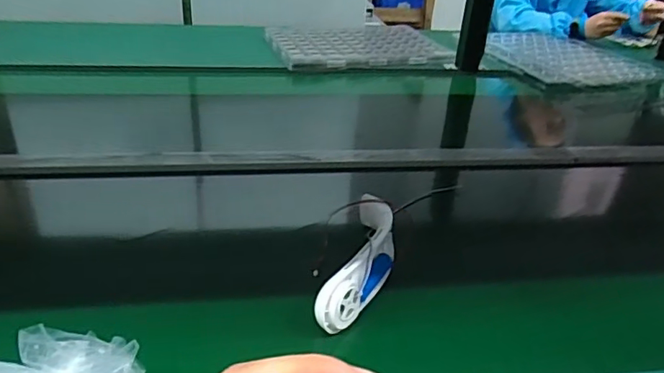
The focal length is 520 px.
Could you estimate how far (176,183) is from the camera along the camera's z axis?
6.289 feet

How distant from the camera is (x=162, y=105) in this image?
5.490 ft

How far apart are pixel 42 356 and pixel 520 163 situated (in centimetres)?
75.4

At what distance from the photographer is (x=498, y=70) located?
1271mm

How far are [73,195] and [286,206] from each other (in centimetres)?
72.0

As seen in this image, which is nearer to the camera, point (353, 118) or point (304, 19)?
point (304, 19)

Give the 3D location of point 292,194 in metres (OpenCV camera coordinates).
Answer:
(-0.141, 0.027, 1.882)

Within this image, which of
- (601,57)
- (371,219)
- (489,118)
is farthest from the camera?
(489,118)

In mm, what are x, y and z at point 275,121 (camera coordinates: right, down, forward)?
(-190, -219, 1756)

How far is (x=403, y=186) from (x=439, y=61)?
0.473 m

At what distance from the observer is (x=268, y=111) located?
5.709ft

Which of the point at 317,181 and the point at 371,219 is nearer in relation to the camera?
the point at 371,219

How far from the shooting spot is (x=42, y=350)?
0.332 m

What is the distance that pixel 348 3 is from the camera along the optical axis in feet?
5.095

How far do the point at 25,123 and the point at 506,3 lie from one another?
5.082 ft

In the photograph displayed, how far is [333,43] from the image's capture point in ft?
4.257

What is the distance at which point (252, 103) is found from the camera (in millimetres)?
1714

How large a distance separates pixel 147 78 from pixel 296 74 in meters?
0.686

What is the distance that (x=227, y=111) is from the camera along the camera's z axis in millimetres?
1700

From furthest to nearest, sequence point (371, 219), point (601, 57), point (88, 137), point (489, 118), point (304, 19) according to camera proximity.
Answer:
point (489, 118), point (88, 137), point (304, 19), point (601, 57), point (371, 219)

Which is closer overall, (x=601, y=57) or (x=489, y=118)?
(x=601, y=57)

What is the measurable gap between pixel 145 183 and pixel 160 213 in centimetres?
11.9

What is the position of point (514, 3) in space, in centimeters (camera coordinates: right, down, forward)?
(57.7, -57.7, 165.3)
